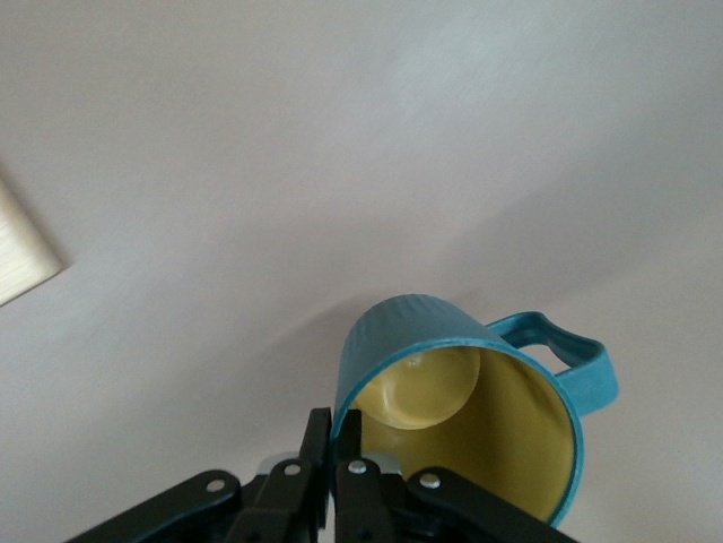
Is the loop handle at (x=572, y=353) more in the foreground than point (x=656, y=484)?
yes
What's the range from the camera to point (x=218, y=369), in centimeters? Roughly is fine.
33 centimeters
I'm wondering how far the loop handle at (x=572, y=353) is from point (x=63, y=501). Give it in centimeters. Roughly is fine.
41 centimeters
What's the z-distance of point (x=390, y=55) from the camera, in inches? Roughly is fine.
11 inches
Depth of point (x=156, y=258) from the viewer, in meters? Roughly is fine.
0.31 meters
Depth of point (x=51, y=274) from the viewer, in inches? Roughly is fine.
12 inches
